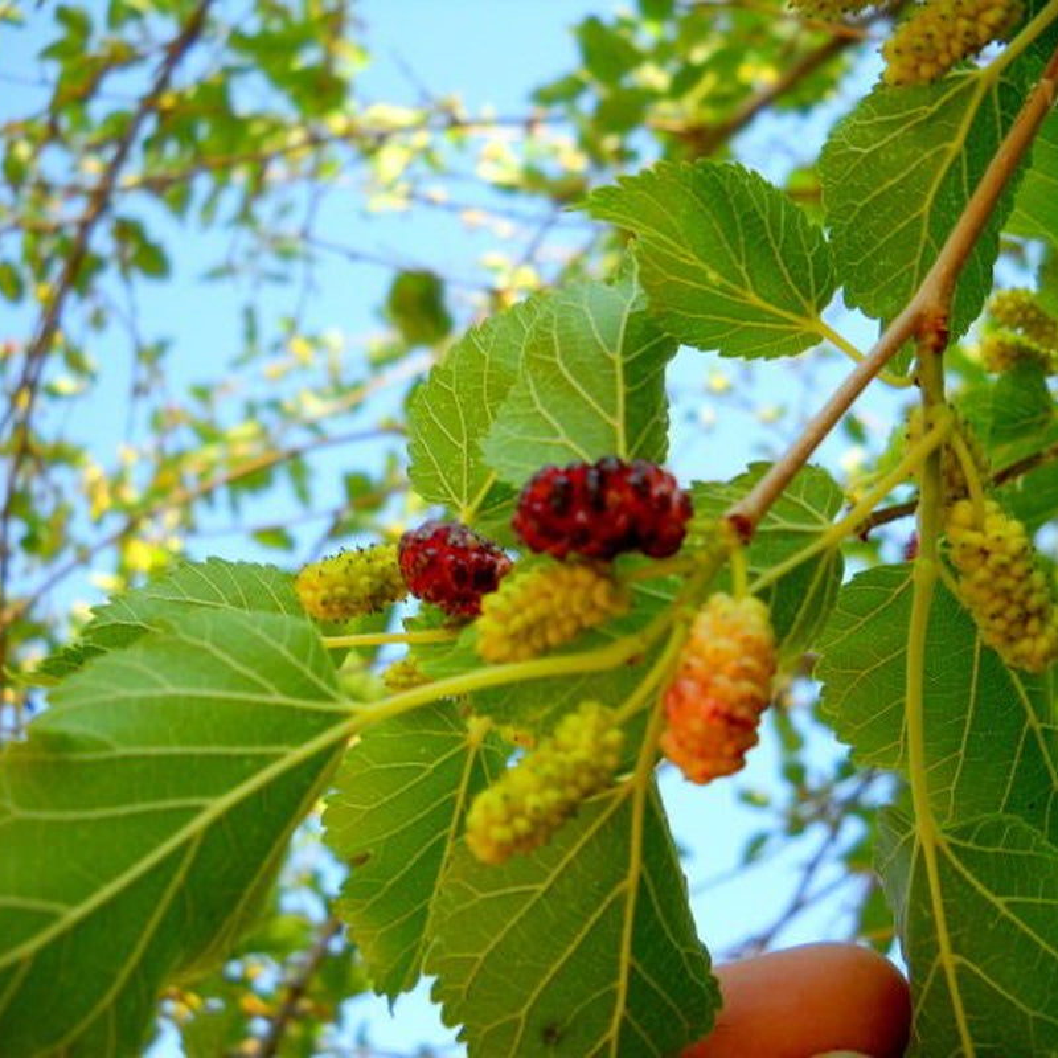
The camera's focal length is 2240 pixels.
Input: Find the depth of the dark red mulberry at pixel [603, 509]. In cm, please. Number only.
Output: 23.2
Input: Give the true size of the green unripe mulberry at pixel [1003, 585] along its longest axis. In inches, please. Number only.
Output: 0.8
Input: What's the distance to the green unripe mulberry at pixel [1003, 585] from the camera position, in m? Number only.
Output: 0.254
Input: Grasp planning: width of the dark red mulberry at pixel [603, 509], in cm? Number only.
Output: 1.0
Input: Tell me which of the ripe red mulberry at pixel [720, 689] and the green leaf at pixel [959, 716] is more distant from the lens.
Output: green leaf
